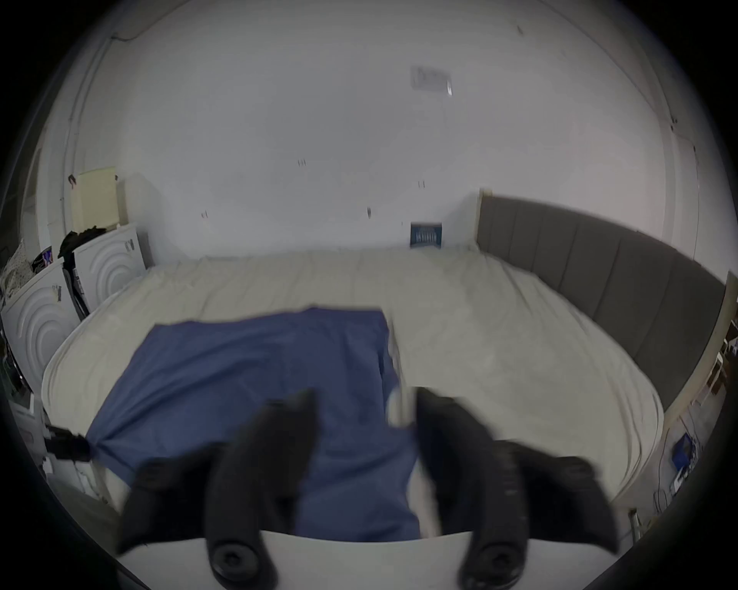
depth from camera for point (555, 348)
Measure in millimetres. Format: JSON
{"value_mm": 350}
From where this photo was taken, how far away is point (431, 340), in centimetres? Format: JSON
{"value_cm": 42.3}
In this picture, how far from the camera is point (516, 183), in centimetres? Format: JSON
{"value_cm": 100.5}
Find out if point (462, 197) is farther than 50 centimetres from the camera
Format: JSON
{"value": true}
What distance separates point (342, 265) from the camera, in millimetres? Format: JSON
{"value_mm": 836}
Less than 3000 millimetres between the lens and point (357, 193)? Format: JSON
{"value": true}
